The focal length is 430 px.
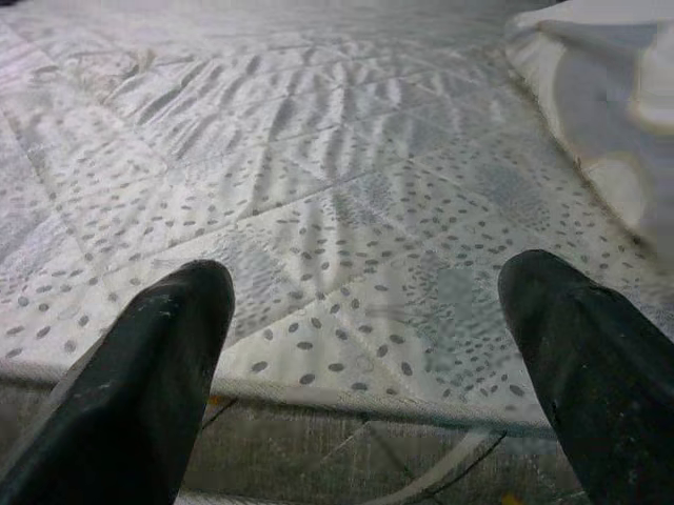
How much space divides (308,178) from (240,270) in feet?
0.431

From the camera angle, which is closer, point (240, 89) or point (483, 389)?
point (483, 389)

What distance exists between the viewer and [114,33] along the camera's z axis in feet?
2.325

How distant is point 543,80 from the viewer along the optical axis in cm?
50.4

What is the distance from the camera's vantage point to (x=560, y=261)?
0.294 ft

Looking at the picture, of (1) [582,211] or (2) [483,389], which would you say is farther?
(1) [582,211]

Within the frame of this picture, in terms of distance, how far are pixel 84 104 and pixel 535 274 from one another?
542 millimetres

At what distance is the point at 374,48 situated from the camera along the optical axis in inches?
28.85

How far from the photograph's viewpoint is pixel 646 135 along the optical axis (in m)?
0.320

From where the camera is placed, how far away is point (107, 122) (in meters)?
0.450

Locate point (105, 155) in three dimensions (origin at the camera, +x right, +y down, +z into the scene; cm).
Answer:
(-21.8, -9.0, 39.6)

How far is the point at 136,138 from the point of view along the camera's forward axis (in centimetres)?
42.6

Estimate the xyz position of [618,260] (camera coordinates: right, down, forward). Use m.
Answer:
(0.217, 0.007, 0.331)

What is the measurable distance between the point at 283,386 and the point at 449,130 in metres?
0.374

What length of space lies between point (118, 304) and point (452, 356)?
0.666ft

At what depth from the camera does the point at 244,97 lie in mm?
525

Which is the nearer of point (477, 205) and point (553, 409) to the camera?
point (553, 409)

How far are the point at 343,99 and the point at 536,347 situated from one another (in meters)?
0.504

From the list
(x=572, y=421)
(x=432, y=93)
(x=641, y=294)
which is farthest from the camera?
(x=432, y=93)

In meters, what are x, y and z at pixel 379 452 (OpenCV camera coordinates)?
(0.021, 0.105, 0.222)

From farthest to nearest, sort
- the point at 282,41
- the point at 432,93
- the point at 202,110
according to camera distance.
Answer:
the point at 282,41 → the point at 432,93 → the point at 202,110

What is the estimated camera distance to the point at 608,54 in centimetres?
39.8

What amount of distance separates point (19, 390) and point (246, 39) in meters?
0.664
